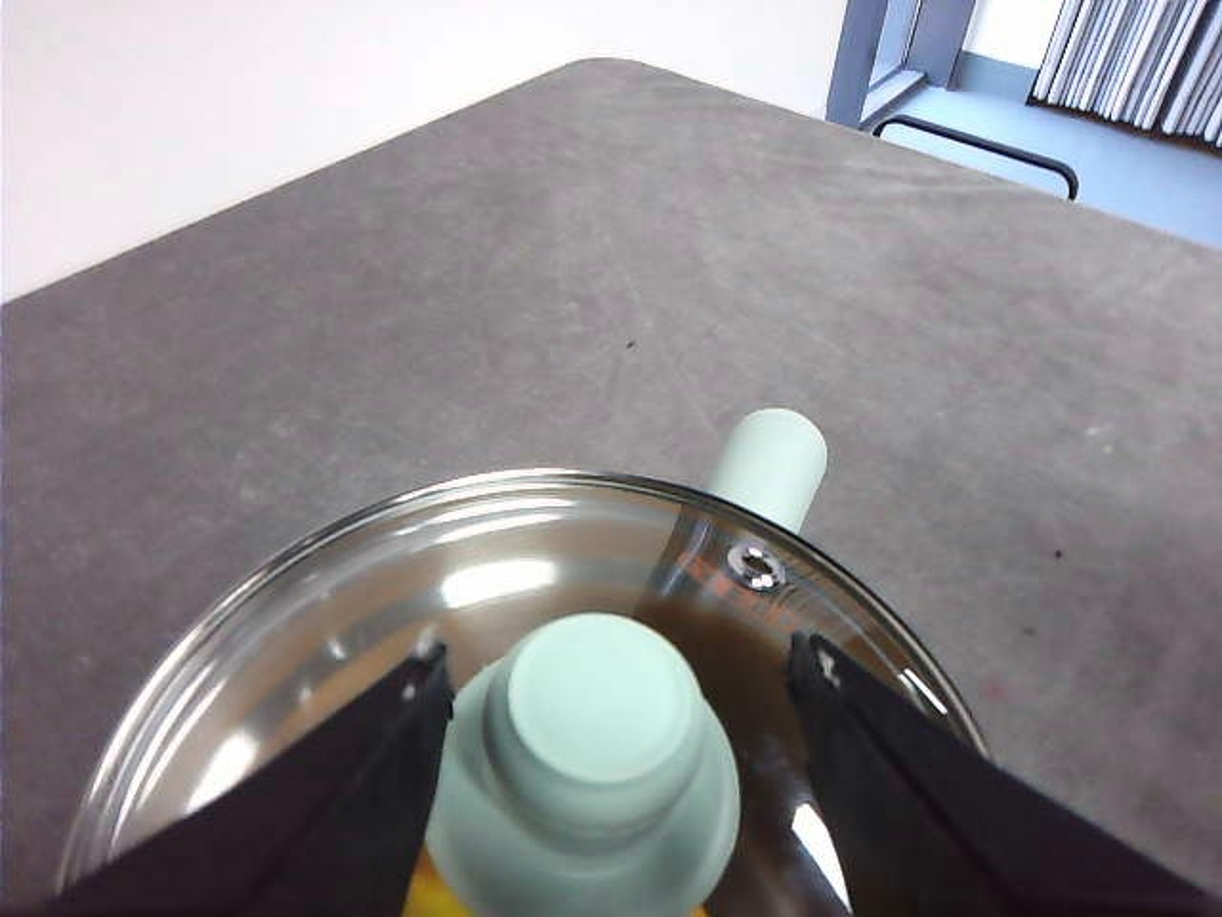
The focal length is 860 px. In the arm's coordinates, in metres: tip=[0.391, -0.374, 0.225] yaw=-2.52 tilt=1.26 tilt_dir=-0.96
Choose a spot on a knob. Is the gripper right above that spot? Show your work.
Knob: at (592, 755)
Going straight down, the gripper lands at: (632, 676)
Gap right in the picture: about -0.006 m
Gap up in the picture: about -0.012 m
Picture right, in the arm's axes = (cos(yaw), sin(yaw)) = (cos(-2.52), sin(-2.52)) = (-0.813, -0.582)
Picture up, in the arm's axes = (-sin(yaw), cos(yaw)) = (0.582, -0.813)
Move = gap right * picture right + gap up * picture up = -0.006 * (-0.813, -0.582) + (-0.012) * (0.582, -0.813) = (-0.002, 0.013) m
Goal = tip + move = (0.391, -0.374) + (-0.002, 0.013) = (0.389, -0.361) m
Length of the move = sqrt((-0.002)^2 + 0.013^2) = 0.013 m
Lined up (within 0.02 m)? 0.013 < 0.02, so yes
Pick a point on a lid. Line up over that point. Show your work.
Lid: at (382, 593)
Going straight down, the gripper lands at: (632, 676)
Gap right in the picture: about -0.051 m
Gap up in the picture: about 0.049 m
Picture right, in the arm's axes = (cos(yaw), sin(yaw)) = (cos(-2.52), sin(-2.52)) = (-0.813, -0.582)
Picture up, in the arm's axes = (-sin(yaw), cos(yaw)) = (0.582, -0.813)
Move = gap right * picture right + gap up * picture up = -0.051 * (-0.813, -0.582) + 0.049 * (0.582, -0.813) = (0.070, -0.010) m
Goal = tip + move = (0.391, -0.374) + (0.070, -0.010) = (0.461, -0.384) m
Length of the move = sqrt(0.070^2 + (-0.010)^2) = 0.071 m
Lined up already (within 0.02 m)? 0.071 >= 0.02, so no
